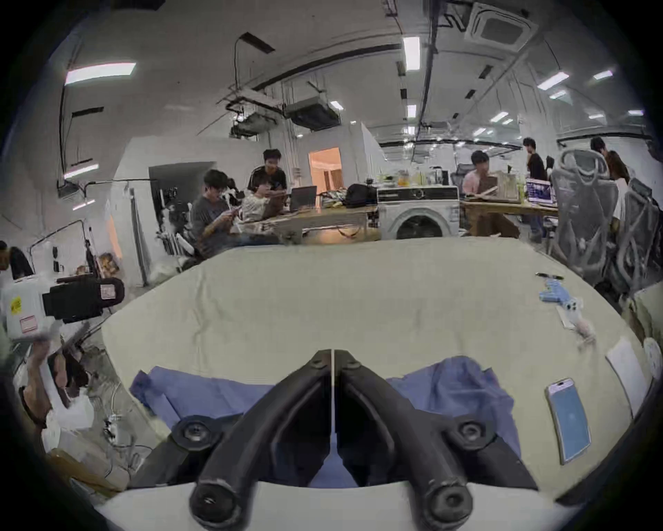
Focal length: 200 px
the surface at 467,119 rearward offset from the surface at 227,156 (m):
0.84
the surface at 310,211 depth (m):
1.47
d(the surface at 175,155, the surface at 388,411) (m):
5.30
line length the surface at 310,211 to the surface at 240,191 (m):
2.89
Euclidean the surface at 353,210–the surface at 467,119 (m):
8.71
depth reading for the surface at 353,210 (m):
1.25
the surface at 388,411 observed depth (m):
0.06
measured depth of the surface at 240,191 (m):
3.55
